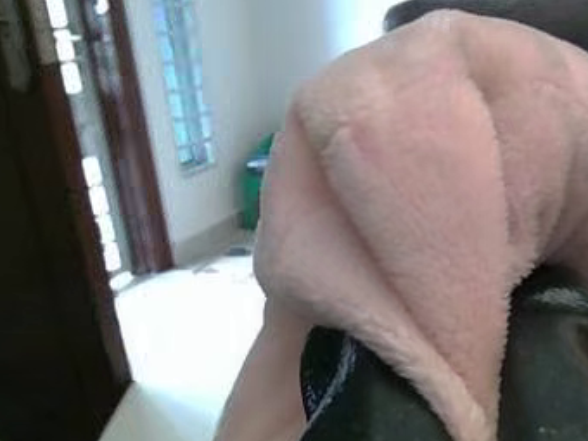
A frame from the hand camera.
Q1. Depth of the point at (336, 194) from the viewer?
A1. 7.3 centimetres

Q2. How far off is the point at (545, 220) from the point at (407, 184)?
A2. 2.1 centimetres

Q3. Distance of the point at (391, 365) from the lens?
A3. 6.5 centimetres

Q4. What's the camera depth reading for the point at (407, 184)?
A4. 7.0 centimetres

